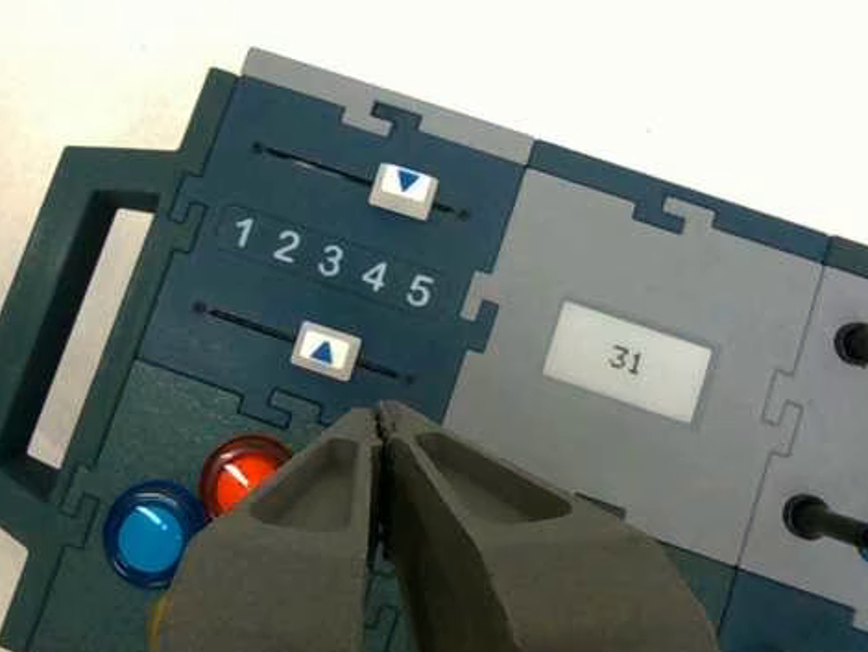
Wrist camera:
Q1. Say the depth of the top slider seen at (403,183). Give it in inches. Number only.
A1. 9

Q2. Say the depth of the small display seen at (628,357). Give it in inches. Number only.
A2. 10

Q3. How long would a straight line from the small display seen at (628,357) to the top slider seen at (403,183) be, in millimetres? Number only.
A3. 89

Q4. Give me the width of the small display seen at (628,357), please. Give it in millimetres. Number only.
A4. 25

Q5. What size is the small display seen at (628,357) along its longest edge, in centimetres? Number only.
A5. 5

